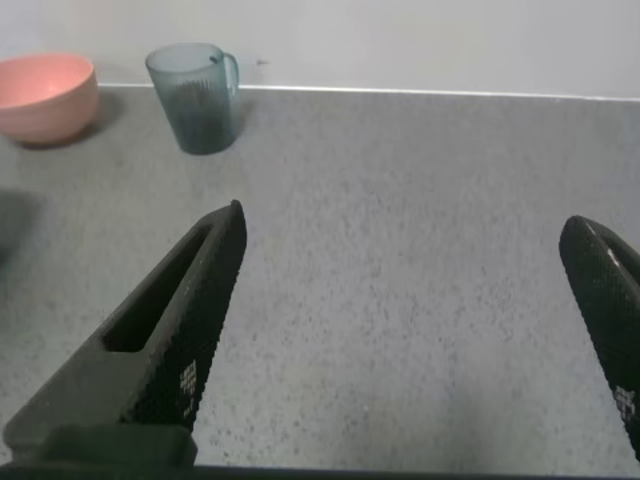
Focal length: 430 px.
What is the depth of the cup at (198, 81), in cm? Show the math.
Physical size ≈ 12.9 cm
Edge pixels: (183, 44), (225, 148)
Size in pixels = √((225 - 183)² + (148 - 44)²) = 112 px
Distance = focal length · physical size / size in pixels = 430 · 12.9 / 112 = 49.5 cm
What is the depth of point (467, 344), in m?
0.35
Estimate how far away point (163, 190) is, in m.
0.49
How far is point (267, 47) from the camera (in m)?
0.63
